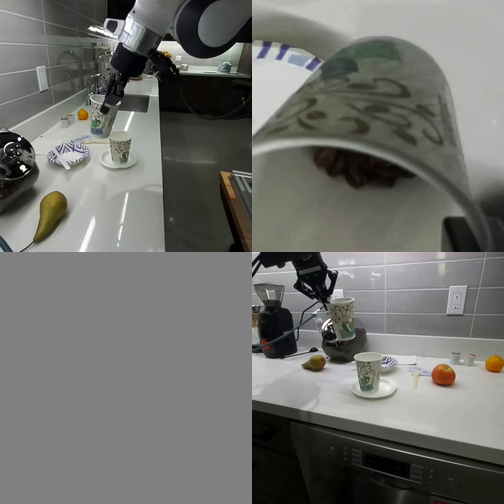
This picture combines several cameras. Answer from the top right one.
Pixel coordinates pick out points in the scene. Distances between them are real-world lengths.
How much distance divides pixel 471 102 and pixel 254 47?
16.1cm

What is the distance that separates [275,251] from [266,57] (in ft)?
0.756

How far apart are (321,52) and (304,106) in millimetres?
269

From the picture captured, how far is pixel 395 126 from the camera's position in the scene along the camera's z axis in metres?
0.150

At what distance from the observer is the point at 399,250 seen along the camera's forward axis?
7.80 inches

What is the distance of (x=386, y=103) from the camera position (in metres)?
0.163

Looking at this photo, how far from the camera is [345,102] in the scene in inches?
6.30

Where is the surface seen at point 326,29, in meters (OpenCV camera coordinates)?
(-0.036, -0.067, 0.414)

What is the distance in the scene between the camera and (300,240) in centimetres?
19.7

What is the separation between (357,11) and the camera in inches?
15.79

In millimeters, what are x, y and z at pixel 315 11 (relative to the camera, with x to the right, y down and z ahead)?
(-43, -78, 407)

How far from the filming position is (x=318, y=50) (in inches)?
16.77

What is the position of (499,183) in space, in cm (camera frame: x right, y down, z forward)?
(10.0, 4.8, 46.9)

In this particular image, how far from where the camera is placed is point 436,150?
0.150 meters

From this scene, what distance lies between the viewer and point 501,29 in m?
0.389
